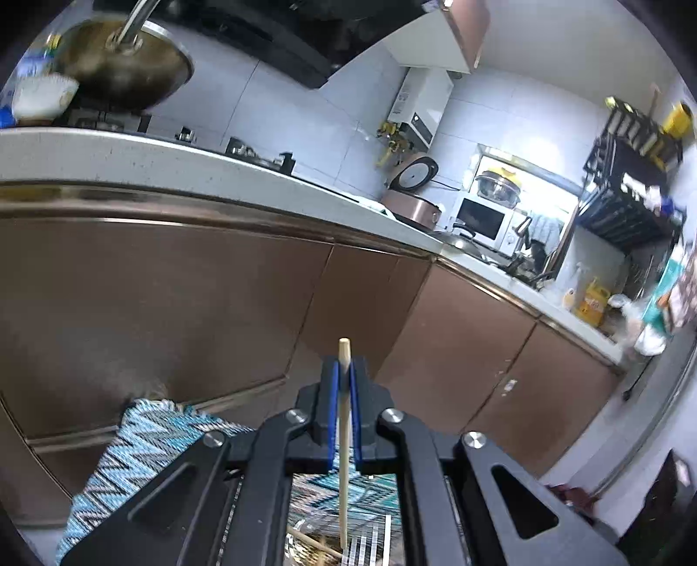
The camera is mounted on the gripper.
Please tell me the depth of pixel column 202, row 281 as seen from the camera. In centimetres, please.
Roughly 29.7 cm.

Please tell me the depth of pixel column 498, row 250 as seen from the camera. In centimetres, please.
Roughly 123.0 cm.

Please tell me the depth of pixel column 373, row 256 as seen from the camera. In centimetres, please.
Roughly 59.3 cm.

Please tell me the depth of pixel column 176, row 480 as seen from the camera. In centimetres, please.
Roughly 4.8 cm.

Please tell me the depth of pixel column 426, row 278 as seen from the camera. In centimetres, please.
Roughly 96.7 cm.

